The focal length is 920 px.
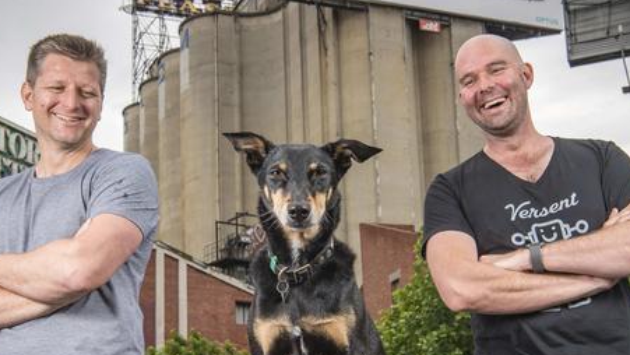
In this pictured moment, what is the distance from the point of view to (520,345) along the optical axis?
3727 millimetres

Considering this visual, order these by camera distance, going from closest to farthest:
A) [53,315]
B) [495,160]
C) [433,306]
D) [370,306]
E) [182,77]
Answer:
1. [53,315]
2. [495,160]
3. [433,306]
4. [370,306]
5. [182,77]

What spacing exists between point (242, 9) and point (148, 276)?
3099 cm

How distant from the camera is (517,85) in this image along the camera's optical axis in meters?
4.23

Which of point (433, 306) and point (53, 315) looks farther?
point (433, 306)

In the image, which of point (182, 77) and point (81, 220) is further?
point (182, 77)

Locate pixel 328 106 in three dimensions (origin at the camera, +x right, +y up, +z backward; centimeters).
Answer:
(86, 434, -5693)

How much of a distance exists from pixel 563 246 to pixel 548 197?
11.4 inches

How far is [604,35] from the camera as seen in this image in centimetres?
2926

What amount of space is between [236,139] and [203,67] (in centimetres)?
5877

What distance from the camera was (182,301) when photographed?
1841 inches

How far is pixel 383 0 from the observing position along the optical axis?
175 ft

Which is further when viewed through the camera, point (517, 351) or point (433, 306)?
point (433, 306)

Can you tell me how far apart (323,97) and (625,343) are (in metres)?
54.0

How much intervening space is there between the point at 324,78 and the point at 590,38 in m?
29.3

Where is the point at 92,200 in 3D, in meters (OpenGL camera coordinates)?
(-0.86, -0.09, -3.56)

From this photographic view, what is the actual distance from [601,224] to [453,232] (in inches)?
24.4

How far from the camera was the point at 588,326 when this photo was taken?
3658 millimetres

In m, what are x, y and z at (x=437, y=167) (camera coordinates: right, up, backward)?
(7.74, 0.66, -58.22)

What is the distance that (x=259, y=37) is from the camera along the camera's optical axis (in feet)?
210

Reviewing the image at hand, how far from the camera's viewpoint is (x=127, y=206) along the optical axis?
354 centimetres

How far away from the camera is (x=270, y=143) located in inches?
217

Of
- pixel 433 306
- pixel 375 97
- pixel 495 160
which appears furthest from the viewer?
pixel 375 97
